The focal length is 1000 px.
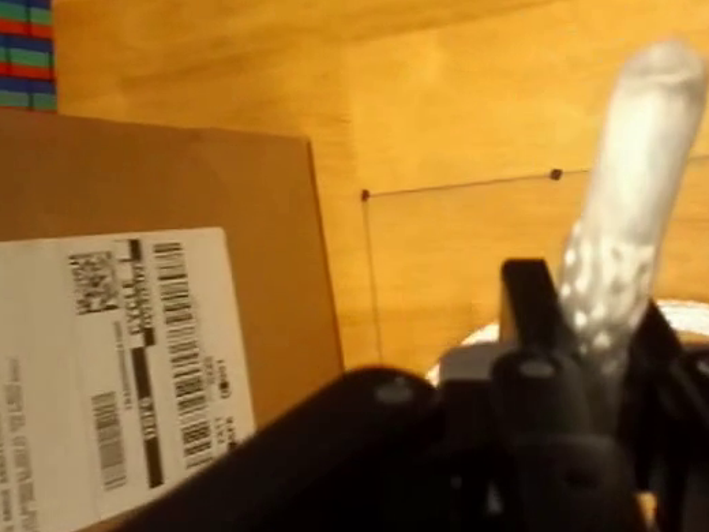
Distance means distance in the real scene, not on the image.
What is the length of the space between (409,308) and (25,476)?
20.7 cm

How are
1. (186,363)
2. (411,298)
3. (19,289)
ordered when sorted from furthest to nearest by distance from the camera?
1. (411,298)
2. (186,363)
3. (19,289)

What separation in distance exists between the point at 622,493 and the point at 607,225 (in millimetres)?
53

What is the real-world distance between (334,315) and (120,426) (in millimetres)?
157

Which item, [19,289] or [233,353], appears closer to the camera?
[19,289]

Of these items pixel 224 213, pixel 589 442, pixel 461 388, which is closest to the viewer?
pixel 589 442

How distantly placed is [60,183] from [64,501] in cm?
11.2

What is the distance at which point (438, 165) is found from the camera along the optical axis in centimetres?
47.5

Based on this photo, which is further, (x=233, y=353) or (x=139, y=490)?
(x=233, y=353)

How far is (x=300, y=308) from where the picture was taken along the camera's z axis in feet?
1.586

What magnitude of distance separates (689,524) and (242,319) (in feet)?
1.069

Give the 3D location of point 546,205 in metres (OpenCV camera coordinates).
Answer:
(0.086, -0.027, 0.445)

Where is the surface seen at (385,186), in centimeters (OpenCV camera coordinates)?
(1.5, -4.0, 49.2)

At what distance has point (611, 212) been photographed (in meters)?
0.140

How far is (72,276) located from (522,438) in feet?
0.938

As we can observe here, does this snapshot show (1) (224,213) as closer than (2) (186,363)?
No

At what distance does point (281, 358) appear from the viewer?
0.464m

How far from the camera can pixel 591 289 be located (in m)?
0.145

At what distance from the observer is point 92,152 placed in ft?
1.268

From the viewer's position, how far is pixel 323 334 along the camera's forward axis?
499 mm

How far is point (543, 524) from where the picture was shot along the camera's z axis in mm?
92

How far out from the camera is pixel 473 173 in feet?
1.522

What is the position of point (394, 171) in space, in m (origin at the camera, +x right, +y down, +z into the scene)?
(0.020, -0.047, 0.488)
